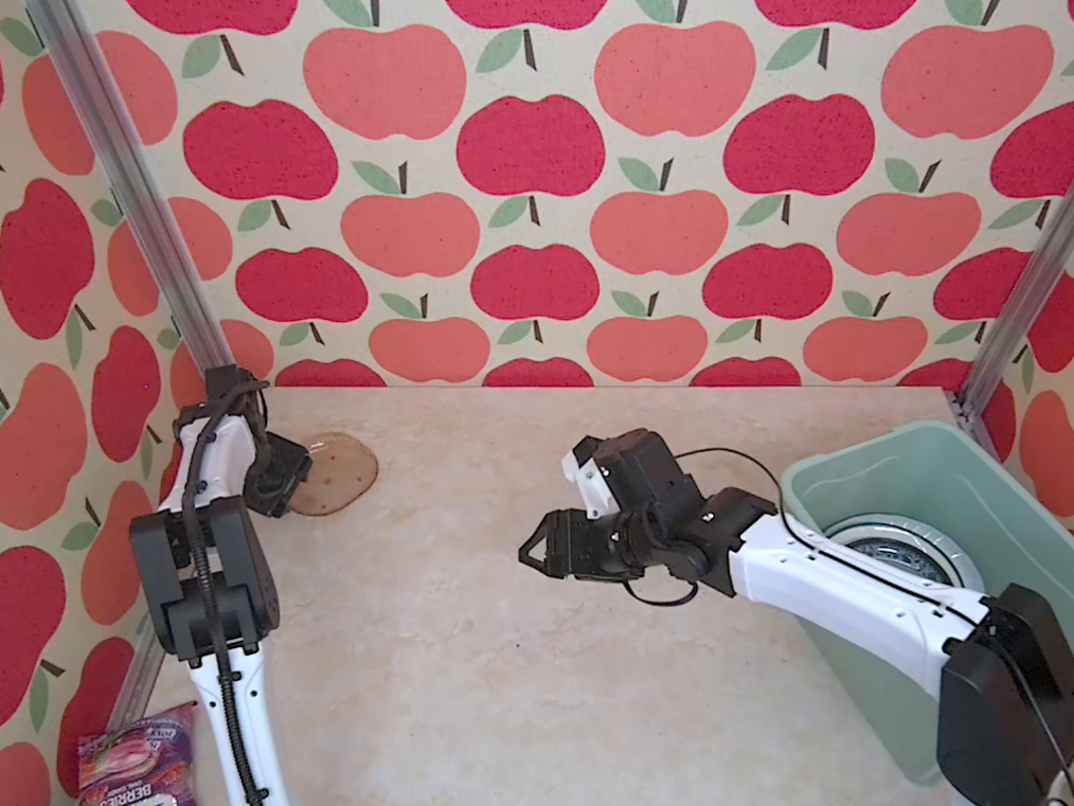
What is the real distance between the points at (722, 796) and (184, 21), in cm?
103.9
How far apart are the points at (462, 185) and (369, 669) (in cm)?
62.5
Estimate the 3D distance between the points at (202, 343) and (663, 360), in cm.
70.4
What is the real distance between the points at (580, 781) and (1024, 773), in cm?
49.4
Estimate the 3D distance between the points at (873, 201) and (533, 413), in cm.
56.4
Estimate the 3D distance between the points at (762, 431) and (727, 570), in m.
0.62
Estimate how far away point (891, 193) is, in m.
1.02
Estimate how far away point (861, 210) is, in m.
1.04
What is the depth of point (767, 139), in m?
0.97
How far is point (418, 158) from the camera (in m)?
0.98
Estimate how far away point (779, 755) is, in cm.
87.7
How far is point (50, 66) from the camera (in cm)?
84.5
